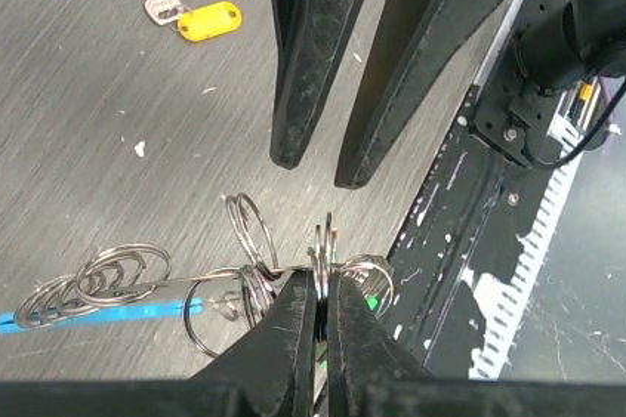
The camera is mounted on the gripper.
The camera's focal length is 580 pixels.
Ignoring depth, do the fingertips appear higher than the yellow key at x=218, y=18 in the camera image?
no
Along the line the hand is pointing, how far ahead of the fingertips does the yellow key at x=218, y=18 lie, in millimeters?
292 mm
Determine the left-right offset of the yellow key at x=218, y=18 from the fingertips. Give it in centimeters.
left by 7.6 cm
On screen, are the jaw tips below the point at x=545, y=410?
no
